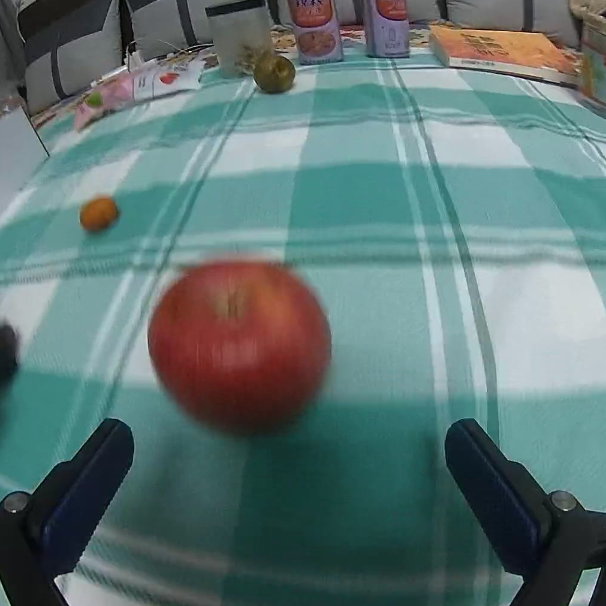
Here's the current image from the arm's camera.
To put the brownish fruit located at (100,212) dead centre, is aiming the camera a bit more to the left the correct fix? Yes.
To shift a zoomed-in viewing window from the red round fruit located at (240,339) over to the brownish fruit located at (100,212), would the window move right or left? Left.
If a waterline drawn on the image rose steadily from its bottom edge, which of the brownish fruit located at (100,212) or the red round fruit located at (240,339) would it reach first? The red round fruit.
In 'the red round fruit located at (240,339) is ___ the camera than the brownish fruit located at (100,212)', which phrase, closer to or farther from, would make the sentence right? Closer to.
